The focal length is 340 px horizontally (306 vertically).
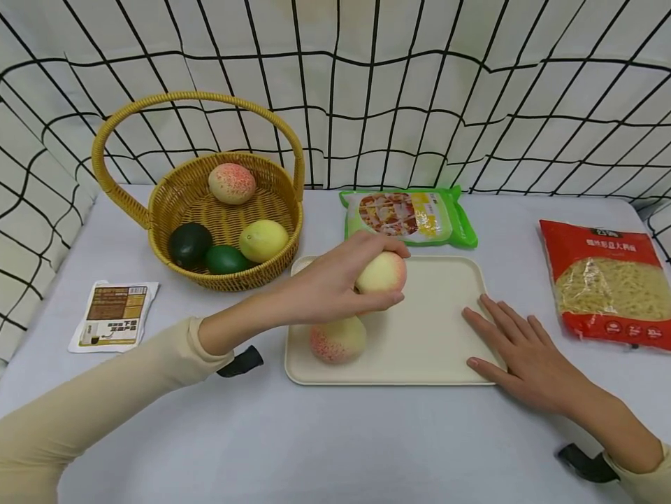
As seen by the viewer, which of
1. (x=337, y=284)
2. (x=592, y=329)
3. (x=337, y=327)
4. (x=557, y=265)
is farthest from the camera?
(x=557, y=265)

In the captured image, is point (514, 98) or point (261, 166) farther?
point (261, 166)

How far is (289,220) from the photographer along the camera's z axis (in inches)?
23.49

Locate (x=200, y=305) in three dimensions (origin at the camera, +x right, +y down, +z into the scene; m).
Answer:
(-0.203, 0.088, 0.508)

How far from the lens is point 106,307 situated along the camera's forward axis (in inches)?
19.25

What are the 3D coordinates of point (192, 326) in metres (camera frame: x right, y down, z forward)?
(-0.129, 0.075, 0.305)

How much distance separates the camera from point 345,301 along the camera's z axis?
332mm

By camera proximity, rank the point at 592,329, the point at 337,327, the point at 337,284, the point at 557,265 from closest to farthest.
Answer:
1. the point at 337,284
2. the point at 337,327
3. the point at 592,329
4. the point at 557,265

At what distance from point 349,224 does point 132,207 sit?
1.054ft

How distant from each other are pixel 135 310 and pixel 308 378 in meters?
0.272

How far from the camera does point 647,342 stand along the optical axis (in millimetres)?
481

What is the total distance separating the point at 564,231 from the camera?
22.24 inches

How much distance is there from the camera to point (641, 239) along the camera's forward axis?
0.568 m

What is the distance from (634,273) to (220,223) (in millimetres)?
661

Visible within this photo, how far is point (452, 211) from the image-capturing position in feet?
1.942

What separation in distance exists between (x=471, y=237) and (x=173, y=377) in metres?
0.482

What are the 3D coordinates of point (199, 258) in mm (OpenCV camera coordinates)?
(-199, 11, 493)

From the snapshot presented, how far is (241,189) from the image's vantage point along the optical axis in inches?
22.11

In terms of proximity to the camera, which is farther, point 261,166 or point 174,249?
point 261,166

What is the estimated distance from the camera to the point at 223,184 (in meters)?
0.550

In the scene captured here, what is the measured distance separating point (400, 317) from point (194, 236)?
327mm

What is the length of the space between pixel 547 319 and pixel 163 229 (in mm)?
612

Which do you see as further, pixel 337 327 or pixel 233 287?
pixel 233 287
